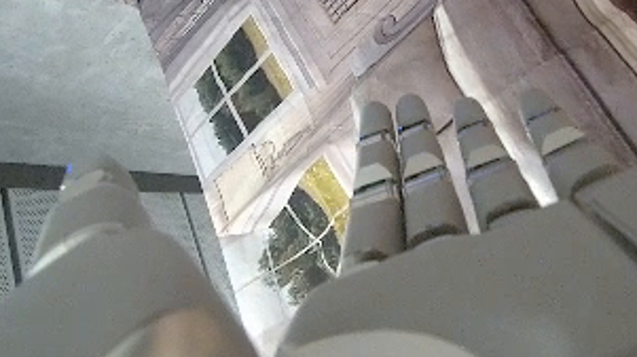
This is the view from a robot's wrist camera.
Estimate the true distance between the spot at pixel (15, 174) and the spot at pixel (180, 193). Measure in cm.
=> 57.3 centimetres
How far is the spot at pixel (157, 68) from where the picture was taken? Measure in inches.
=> 58.4 inches
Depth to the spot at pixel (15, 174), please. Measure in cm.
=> 155.6 centimetres
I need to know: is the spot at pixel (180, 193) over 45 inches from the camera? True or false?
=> true
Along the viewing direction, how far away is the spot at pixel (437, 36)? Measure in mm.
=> 592 millimetres
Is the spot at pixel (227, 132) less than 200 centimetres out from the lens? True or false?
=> true
